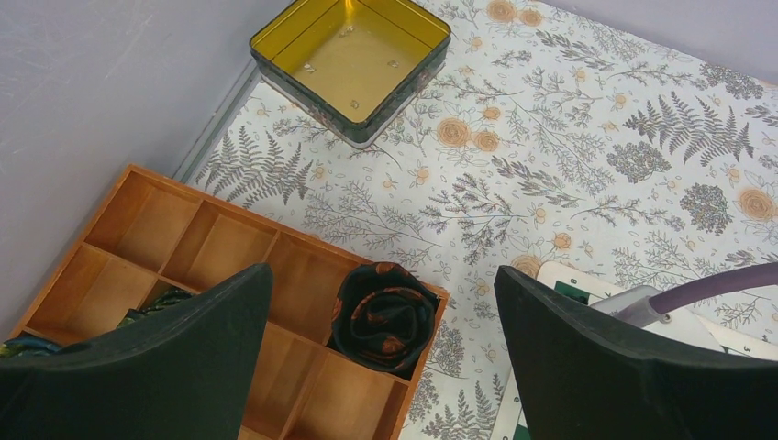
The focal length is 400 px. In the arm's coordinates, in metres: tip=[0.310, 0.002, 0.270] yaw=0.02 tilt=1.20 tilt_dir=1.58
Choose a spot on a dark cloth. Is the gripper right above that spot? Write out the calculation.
Dark cloth: pixel (384, 309)
Where the gripper would land: (381, 322)
Error right in the picture ≈ 0.002 m
Error up in the picture ≈ 0.011 m
Picture right, in the arm's axes = (cos(yaw), sin(yaw)) = (cos(0.02), sin(0.02)) = (1.000, 0.020)
Picture up, in the arm's axes = (-sin(yaw), cos(yaw)) = (-0.020, 1.000)
Move = error right · picture right + error up · picture up = 0.002 · (1.000, 0.020) + 0.011 · (-0.020, 1.000) = (0.002, 0.011) m
New position = tip + move = (0.310, 0.002) + (0.002, 0.011) = (0.312, 0.013) m
Distance to move = √(0.002² + 0.011²) = 0.011 m
Lined up (within 0.02 m)? 0.011 < 0.02, so yes
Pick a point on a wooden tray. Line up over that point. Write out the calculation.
Wooden tray: pixel (306, 380)
Where the gripper would land: (381, 322)
Error right in the picture ≈ -0.065 m
Error up in the picture ≈ -0.050 m
Picture right, in the arm's axes = (cos(yaw), sin(yaw)) = (cos(0.02), sin(0.02)) = (1.000, 0.020)
Picture up, in the arm's axes = (-sin(yaw), cos(yaw)) = (-0.020, 1.000)
Move = error right · picture right + error up · picture up = -0.065 · (1.000, 0.020) + (-0.050) · (-0.020, 1.000) = (-0.064, -0.051) m
New position = tip + move = (0.310, 0.002) + (-0.064, -0.051) = (0.246, -0.049) m
Distance to move = √((-0.064)² + (-0.051)²) = 0.082 m
Lined up already (within 0.02 m)? 0.082 ≥ 0.02, so no
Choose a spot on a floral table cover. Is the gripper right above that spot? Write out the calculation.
Floral table cover: pixel (579, 151)
Where the gripper would land: (381, 322)
Error right in the picture ≈ 0.233 m
Error up in the picture ≈ 0.200 m
Picture right, in the arm's axes = (cos(yaw), sin(yaw)) = (cos(0.02), sin(0.02)) = (1.000, 0.020)
Picture up, in the arm's axes = (-sin(yaw), cos(yaw)) = (-0.020, 1.000)
Move = error right · picture right + error up · picture up = 0.233 · (1.000, 0.020) + 0.200 · (-0.020, 1.000) = (0.229, 0.205) m
New position = tip + move = (0.310, 0.002) + (0.229, 0.205) = (0.539, 0.207) m
Distance to move = √(0.229² + 0.205²) = 0.307 m
Lined up (within 0.02 m)? 0.307 ≥ 0.02, so no
